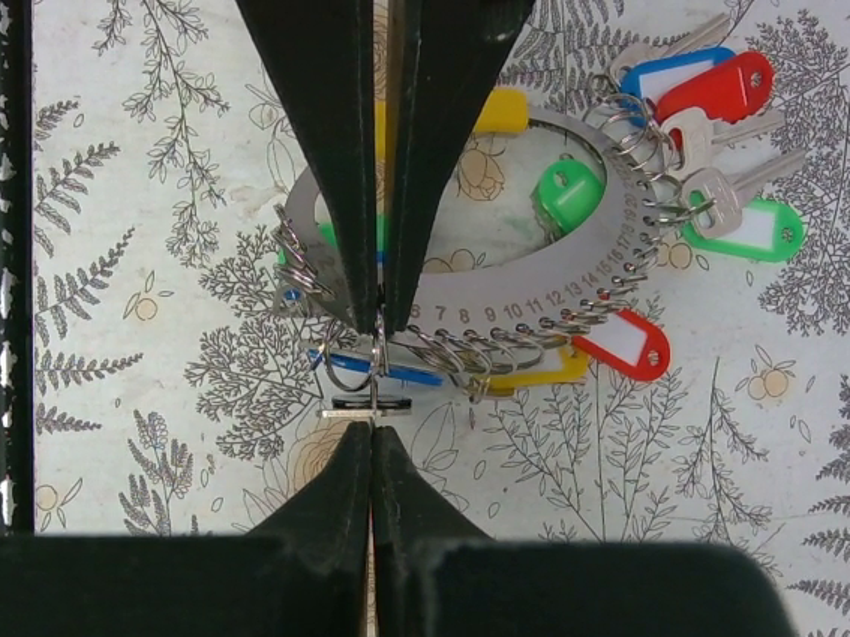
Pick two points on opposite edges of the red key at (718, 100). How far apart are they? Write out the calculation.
Actual size ≈ 2.0 cm
Opposite edges: (703, 71), (729, 122)
Size in pixels = √((729 − 703)² + (122 − 71)²) = 57 px
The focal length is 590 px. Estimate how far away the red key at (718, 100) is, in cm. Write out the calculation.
Depth = focal length × actual size ÷ size in pixels = 590 × 2.0 ÷ 57 = 20.7 cm
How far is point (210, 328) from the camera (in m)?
0.202
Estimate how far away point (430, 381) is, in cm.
20.1
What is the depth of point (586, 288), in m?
0.172
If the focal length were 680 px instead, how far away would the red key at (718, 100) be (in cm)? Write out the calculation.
Depth = focal length × actual size ÷ size in pixels = 680 × 2.0 ÷ 57 = 23.9 cm
